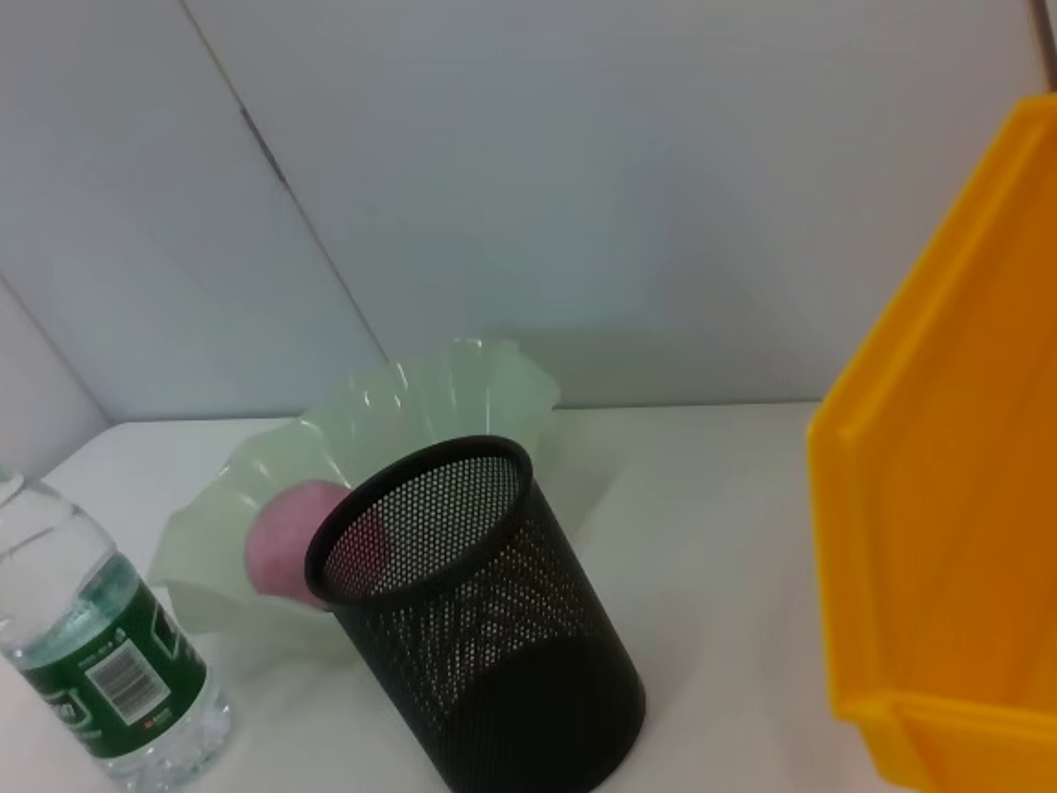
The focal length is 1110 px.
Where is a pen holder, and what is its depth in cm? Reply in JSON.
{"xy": [493, 653], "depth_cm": 34.4}
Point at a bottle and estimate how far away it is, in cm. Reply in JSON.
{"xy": [69, 626], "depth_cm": 43.8}
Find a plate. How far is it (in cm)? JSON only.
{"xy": [430, 404], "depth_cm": 60.1}
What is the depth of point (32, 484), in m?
0.447
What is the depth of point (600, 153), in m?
0.485
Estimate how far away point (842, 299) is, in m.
0.461
